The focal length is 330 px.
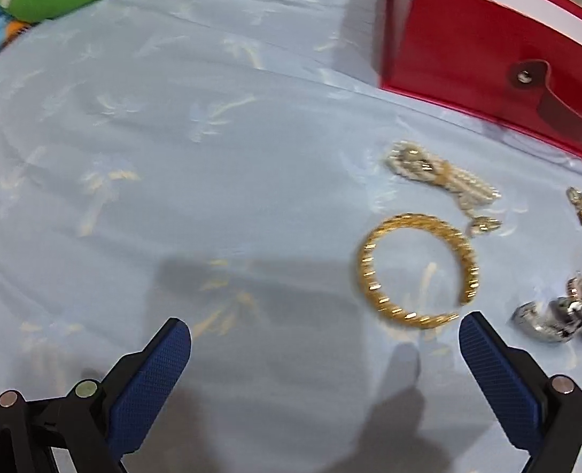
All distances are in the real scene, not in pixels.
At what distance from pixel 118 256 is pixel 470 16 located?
24.5 centimetres

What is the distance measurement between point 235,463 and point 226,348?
4.9 centimetres

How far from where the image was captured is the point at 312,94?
8.16 inches

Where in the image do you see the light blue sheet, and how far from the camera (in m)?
(161, 141), 0.185 m

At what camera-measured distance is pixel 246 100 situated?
204 millimetres

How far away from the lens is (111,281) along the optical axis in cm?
14.0

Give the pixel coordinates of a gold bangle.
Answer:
[377,295]

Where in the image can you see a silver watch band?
(557, 318)

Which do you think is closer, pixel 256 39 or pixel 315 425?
pixel 315 425

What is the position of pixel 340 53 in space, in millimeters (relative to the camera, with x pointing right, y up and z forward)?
(39, 153, 243)

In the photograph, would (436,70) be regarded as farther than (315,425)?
Yes

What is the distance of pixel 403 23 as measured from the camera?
0.177m

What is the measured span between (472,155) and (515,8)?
320mm

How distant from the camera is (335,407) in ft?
0.385

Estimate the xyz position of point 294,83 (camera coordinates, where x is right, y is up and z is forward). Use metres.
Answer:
(0.001, 0.107, 0.214)

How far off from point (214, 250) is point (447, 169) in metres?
0.131

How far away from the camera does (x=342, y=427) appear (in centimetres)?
11.3

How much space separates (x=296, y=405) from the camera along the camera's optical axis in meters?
0.118

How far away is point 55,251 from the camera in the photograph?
146 mm

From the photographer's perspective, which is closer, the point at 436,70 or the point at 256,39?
the point at 436,70

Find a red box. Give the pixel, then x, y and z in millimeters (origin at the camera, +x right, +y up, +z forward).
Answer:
(493,50), at (133, 124, 163)
